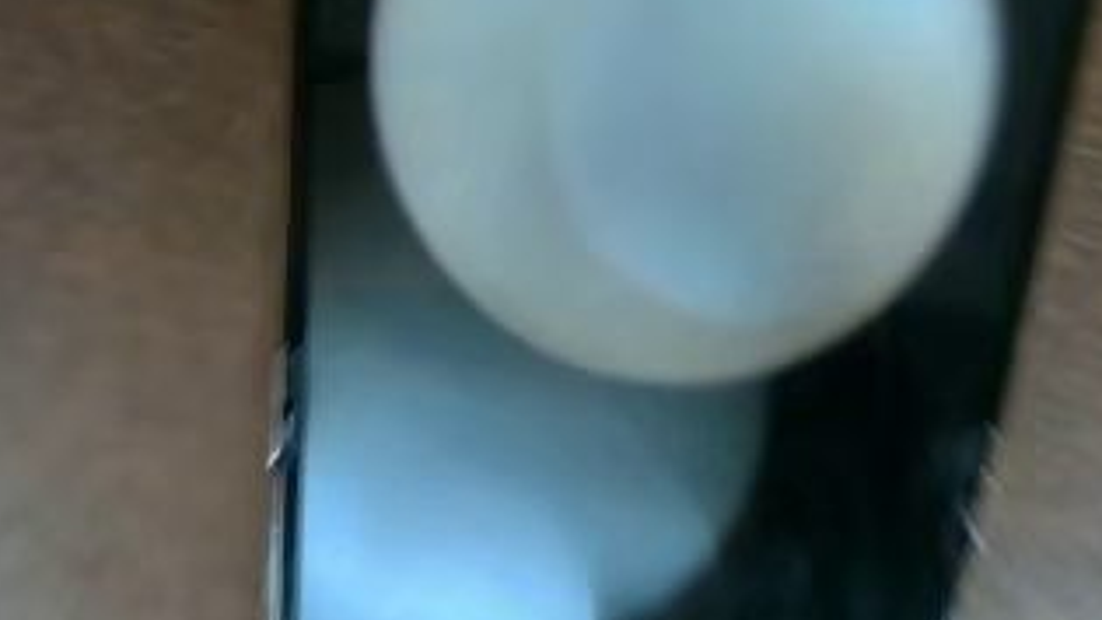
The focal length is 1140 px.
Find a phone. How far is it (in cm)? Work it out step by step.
Location: (613, 576)
Endpoints: (283, 410), (992, 439)
Size in the image = sqrt((992 - 283)^2 + (439 - 410)^2) = 710 px
True size: about 7.5 cm
Depth = focal length * true size / size in the image = 1140 * 7.5 / 710 = 12.0 cm
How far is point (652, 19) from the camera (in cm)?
10.7
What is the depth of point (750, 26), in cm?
10.7
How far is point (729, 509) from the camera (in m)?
0.121
